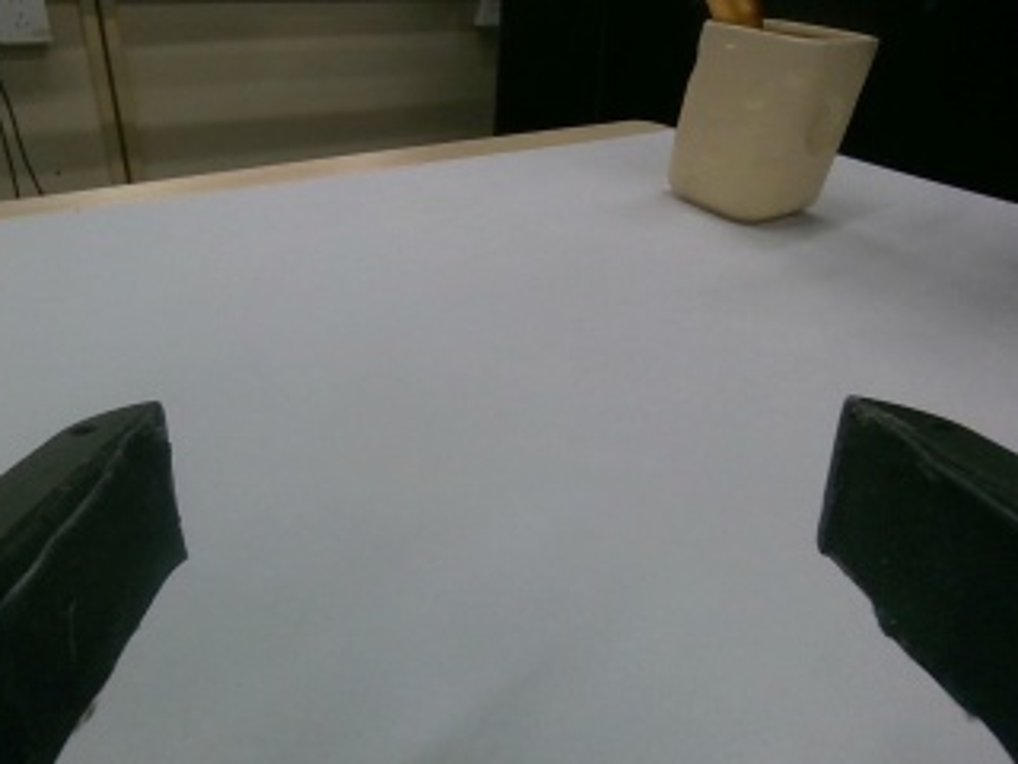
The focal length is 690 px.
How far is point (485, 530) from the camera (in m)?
0.208
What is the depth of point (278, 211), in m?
0.407
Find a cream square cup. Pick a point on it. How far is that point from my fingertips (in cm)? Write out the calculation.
Where the fingertips would meet: pixel (489, 428), depth ≈ 11.4 cm
Cream square cup: pixel (777, 74), depth ≈ 39.1 cm
Ahead = object depth - fingertip depth = 39.1 - 11.4 = 27.7 cm
Right of the fingertips ≈ 18.8 cm
Down from the fingertips ≈ -18.3 cm
Total distance = √(ahead² + right² + down²) = √(27.7² + 18.8² + (-18.3)²) = 38.2 cm
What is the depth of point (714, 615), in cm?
18.8
